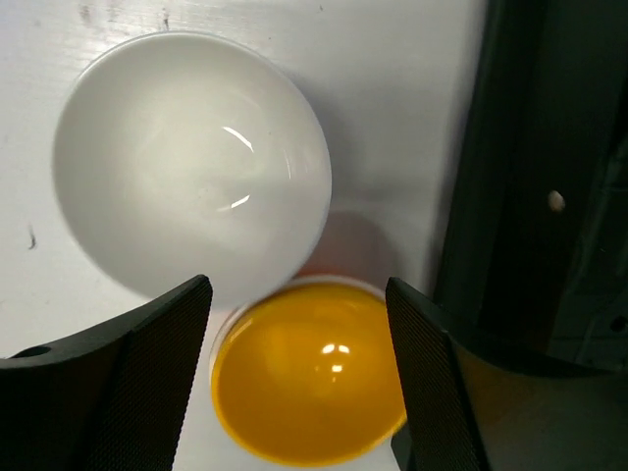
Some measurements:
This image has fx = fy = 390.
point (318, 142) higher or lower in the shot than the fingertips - Higher
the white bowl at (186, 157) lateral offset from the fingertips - Left: 7 cm
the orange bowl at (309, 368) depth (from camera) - 24 cm
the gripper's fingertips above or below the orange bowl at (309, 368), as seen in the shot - Above
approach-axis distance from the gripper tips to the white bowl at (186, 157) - 9 cm
